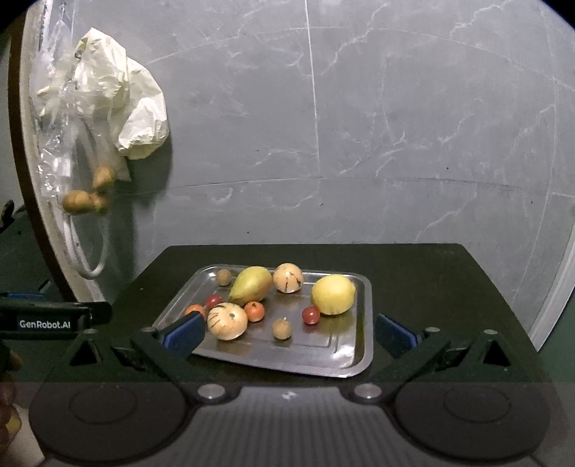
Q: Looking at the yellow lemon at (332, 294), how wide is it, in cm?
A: 6.2
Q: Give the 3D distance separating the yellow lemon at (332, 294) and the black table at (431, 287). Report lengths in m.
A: 0.194
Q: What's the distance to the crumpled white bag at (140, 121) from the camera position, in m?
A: 0.440
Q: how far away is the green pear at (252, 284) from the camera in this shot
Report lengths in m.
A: 0.394
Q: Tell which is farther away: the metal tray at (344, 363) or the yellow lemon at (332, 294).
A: yellow lemon
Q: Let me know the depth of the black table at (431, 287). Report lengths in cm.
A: 40.6
